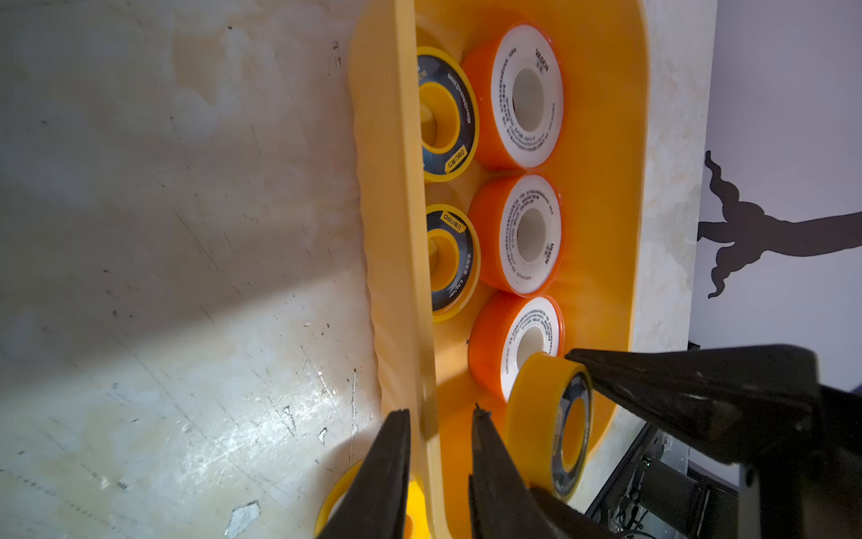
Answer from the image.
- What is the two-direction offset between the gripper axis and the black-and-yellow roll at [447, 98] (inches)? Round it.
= right 0, up 3
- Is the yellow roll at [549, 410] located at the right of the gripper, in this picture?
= Yes
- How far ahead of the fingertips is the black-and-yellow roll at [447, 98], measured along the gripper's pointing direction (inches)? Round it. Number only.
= 4
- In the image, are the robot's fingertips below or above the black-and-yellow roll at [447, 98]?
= Below
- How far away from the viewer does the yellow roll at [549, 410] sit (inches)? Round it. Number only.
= 5
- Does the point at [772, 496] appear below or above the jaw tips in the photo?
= Below
